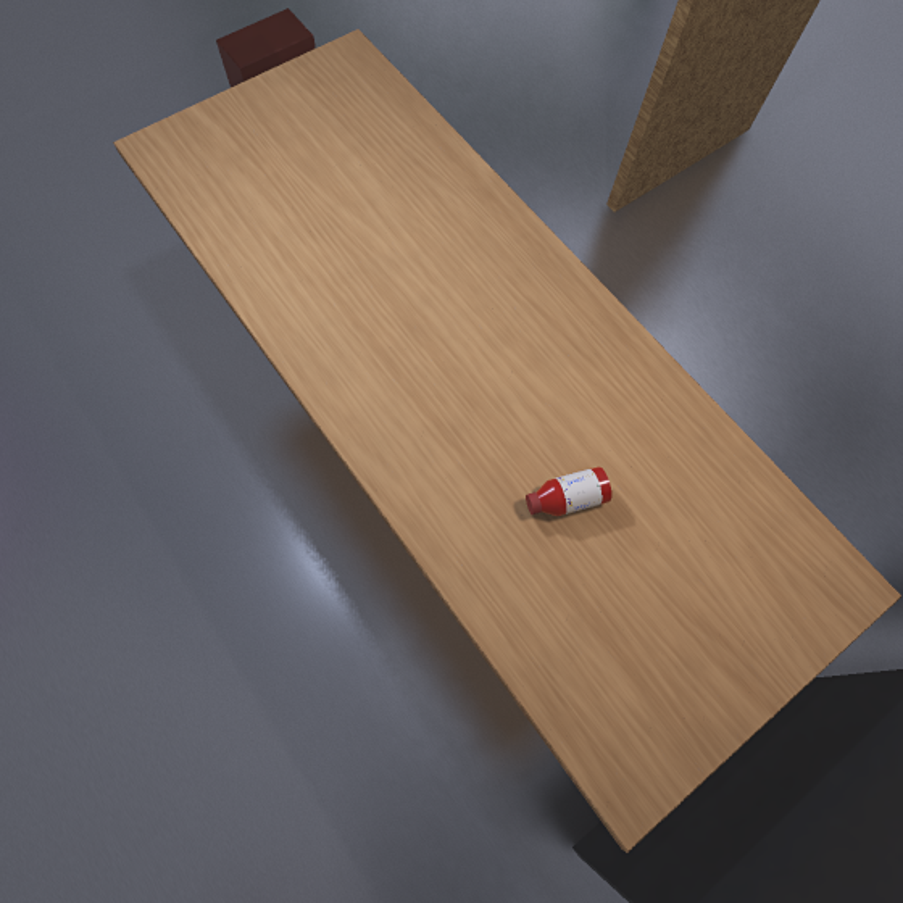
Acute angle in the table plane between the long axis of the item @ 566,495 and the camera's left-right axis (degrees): 16
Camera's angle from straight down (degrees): 22
